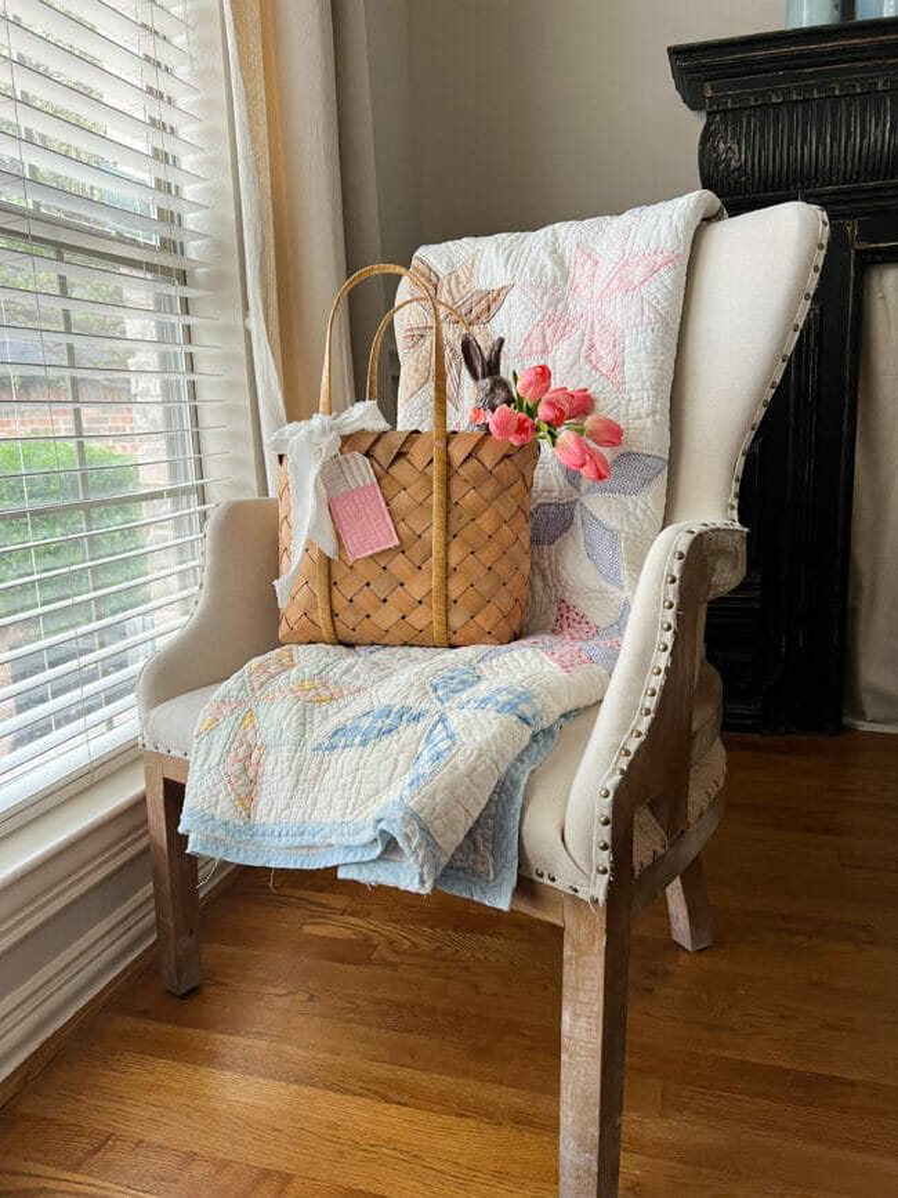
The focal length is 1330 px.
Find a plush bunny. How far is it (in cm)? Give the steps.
Position in the image: (486, 373)
Edges: (467, 333), (499, 406)
Apparent size = sqrt((499 - 467)^2 + (406 - 333)^2) = 80 px
Actual size ≈ 11.4 cm
Depth = focal length * actual size / apparent size = 1330 * 11.4 / 80 = 189.5 cm
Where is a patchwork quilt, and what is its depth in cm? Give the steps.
Position in the image: (474, 706)
Edges: (314, 867), (695, 192)
Apparent size = sqrt((695 - 314)^2 + (867 - 192)^2) = 775 px
Actual size ≈ 94.1 cm
Depth = focal length * actual size / apparent size = 1330 * 94.1 / 775 = 161.5 cm
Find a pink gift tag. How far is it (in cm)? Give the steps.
Position in the image: (357, 505)
Edges: (339, 453), (375, 552)
Apparent size = sqrt((375 - 339)^2 + (552 - 453)^2) = 105 px
Actual size ≈ 13.8 cm
Depth = focal length * actual size / apparent size = 1330 * 13.8 / 105 = 174.8 cm
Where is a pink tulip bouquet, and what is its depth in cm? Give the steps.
Position in the image: (554, 422)
Edges: (474, 408), (619, 444)
Apparent size = sqrt((619 - 474)^2 + (444 - 408)^2) = 149 px
Actual size ≈ 19.7 cm
Depth = focal length * actual size / apparent size = 1330 * 19.7 / 149 = 175.8 cm
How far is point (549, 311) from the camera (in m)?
1.919
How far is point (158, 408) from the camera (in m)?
2.190
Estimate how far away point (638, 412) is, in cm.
180.3
